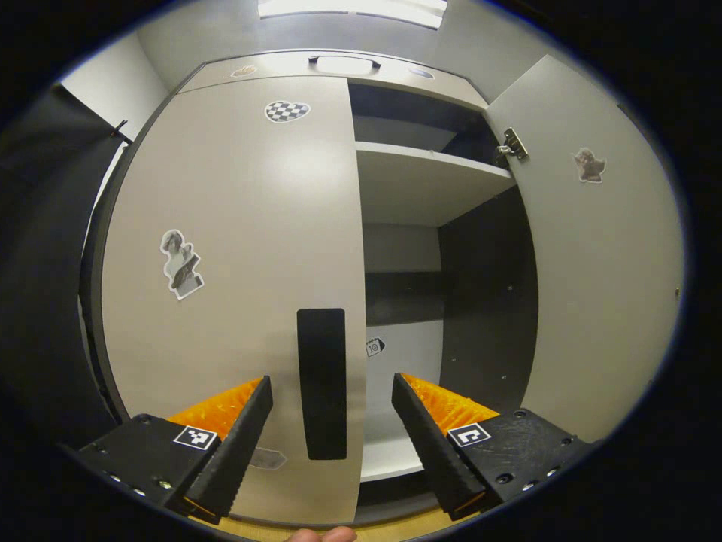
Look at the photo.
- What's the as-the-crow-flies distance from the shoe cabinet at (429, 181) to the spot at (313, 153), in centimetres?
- ~17.3 centimetres
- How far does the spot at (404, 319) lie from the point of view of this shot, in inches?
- ~19.2 inches
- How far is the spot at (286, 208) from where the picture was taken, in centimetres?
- ~16.8 centimetres
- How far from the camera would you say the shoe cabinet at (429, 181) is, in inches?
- ~11.5 inches
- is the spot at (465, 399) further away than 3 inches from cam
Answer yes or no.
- Yes
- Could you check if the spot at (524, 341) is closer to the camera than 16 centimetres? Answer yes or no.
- No
